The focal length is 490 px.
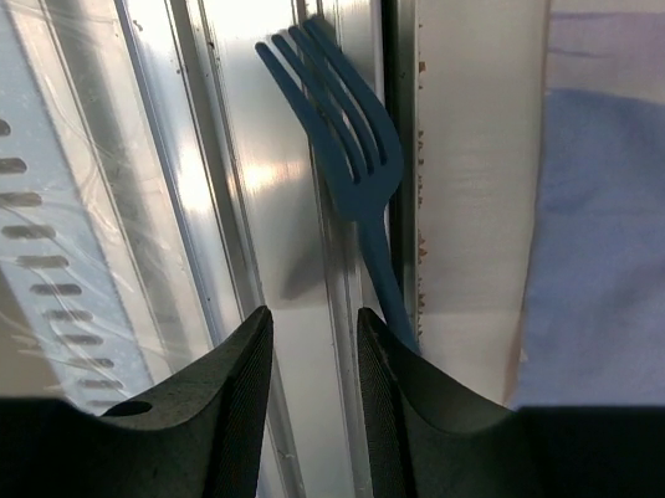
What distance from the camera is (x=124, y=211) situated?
0.142m

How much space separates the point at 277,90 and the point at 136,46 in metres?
0.036

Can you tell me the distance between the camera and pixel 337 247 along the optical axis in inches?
5.66

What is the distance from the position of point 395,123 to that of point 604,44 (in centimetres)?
4.9

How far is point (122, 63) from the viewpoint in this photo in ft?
0.396

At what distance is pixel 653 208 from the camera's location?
126 mm

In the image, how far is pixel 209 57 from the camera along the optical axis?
0.119 m

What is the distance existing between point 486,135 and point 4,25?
0.402 ft

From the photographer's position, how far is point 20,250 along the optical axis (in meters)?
0.152

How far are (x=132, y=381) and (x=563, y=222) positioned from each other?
0.511ft

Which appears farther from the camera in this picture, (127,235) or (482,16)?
(127,235)

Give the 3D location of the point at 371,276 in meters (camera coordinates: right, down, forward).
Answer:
(0.011, 0.008, 0.141)

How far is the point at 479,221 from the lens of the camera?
135 mm

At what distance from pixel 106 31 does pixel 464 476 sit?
123mm

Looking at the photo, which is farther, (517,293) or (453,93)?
(517,293)

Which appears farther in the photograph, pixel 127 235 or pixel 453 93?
pixel 127 235

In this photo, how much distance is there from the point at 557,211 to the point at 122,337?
0.475 ft

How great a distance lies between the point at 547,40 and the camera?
11.0cm

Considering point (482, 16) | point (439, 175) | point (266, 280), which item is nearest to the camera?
point (482, 16)

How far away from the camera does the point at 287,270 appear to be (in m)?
0.150

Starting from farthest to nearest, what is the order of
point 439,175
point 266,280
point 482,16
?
point 266,280, point 439,175, point 482,16

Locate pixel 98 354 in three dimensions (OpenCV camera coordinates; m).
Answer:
(-0.085, 0.038, 0.173)

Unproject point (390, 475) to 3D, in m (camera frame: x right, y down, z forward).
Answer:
(0.009, 0.036, 0.077)
